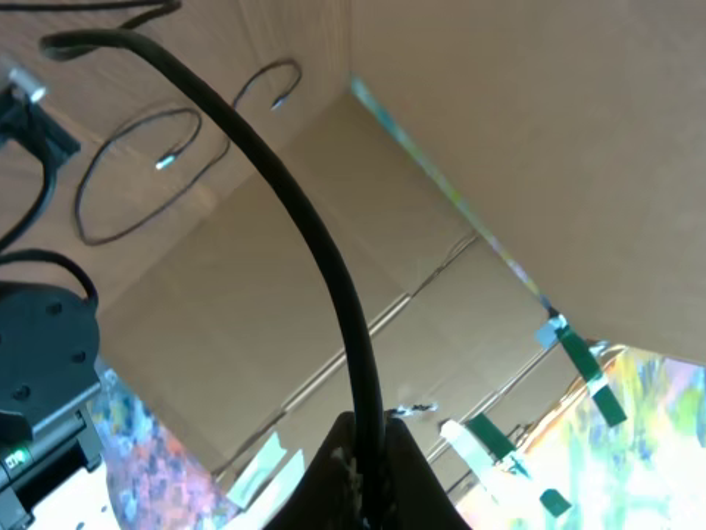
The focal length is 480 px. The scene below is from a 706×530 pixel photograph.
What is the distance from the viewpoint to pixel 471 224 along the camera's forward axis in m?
1.046

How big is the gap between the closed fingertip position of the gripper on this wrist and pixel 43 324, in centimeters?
19.0

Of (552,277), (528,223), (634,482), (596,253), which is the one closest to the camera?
(596,253)

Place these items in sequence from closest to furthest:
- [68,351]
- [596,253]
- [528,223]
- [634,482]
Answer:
[68,351], [596,253], [528,223], [634,482]

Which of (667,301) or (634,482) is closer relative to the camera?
(667,301)

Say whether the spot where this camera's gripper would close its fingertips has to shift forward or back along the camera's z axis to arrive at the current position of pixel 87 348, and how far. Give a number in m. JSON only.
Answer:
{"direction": "forward", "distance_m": 0.143}

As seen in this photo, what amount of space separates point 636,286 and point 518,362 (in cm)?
42.5

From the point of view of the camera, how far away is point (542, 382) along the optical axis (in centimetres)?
105.0

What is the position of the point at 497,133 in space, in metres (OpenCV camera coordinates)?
(0.206, -0.187, 0.668)

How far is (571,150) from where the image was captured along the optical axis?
0.550 m

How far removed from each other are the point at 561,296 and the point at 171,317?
84.1 cm

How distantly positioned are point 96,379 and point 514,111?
21.28 inches

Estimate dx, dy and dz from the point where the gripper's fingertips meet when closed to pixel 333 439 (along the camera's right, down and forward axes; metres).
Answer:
(-0.007, -0.005, -0.016)

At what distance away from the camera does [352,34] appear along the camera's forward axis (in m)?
0.822

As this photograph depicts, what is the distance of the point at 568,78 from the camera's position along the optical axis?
0.458 meters

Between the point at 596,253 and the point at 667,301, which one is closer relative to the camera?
the point at 667,301

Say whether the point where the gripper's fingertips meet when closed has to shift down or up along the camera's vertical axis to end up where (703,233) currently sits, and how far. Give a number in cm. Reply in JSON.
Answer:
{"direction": "up", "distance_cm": 6.6}

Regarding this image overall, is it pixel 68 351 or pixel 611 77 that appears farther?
pixel 611 77

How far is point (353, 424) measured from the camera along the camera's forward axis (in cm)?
8.3

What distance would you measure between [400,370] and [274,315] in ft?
1.012

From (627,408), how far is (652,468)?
15.5 centimetres

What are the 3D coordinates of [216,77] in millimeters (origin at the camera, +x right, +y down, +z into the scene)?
(-174, -242, 623)

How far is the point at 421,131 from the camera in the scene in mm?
923

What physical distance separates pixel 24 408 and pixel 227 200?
0.879 metres

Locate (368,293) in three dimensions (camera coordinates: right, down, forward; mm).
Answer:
(36, 64, 1066)

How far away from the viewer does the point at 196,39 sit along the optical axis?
0.528 meters

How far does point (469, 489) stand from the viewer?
1071mm
